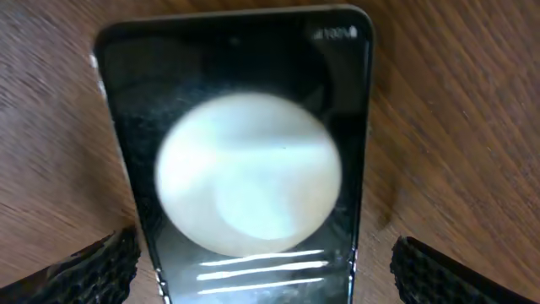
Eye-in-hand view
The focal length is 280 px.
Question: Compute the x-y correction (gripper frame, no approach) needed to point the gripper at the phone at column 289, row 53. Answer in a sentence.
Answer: The alignment correction needed for the phone at column 289, row 53 in the end effector's frame is 0.6 centimeters to the right and 6.4 centimeters up.

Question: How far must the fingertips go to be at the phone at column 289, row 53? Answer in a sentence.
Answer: Distance from the claw tips to the phone at column 289, row 53 is estimated at 6.4 centimeters.

